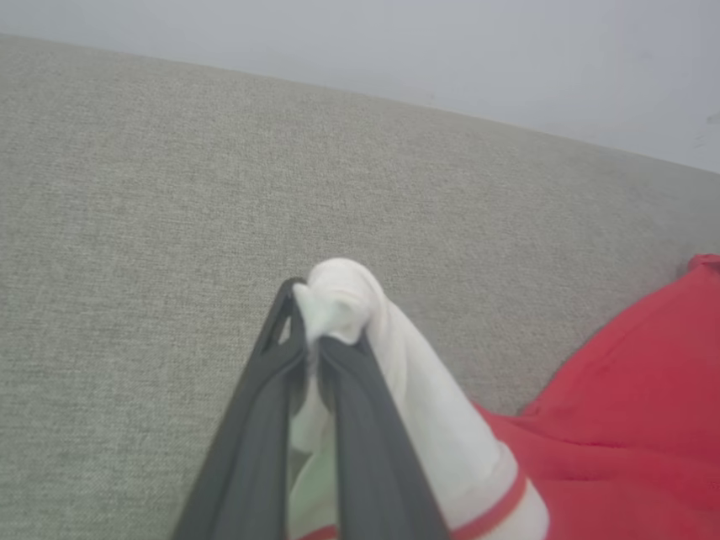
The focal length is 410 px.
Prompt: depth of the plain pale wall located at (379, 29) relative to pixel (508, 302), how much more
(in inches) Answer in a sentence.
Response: The plain pale wall located at (379, 29) is more remote from the camera than pixel (508, 302) by 10.2 inches.

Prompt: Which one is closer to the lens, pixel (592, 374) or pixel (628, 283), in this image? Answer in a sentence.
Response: Looking at pixel (592, 374) and pixel (628, 283), what sits nearer the lens is pixel (592, 374).

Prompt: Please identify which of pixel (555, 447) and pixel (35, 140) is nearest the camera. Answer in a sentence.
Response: Comparing pixel (555, 447) with pixel (35, 140), the nearer to the camera is pixel (555, 447).

